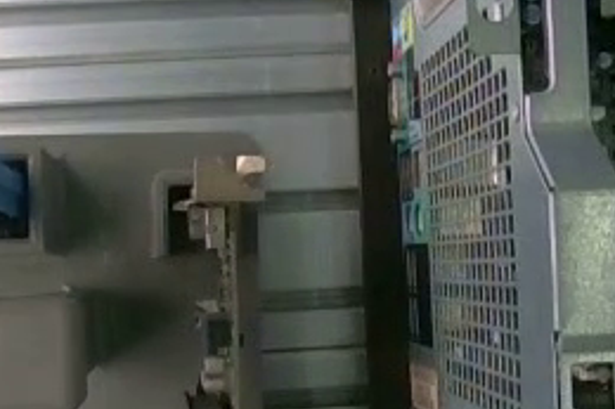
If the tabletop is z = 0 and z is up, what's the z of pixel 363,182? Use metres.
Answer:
0.019 metres
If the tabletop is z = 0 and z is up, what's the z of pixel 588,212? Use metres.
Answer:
0.169 metres
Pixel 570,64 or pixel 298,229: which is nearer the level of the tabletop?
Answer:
Pixel 298,229
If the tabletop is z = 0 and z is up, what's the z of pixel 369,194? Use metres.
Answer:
0.019 metres
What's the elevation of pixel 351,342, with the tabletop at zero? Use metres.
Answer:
0.000 metres
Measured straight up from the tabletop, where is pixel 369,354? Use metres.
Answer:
0.017 metres
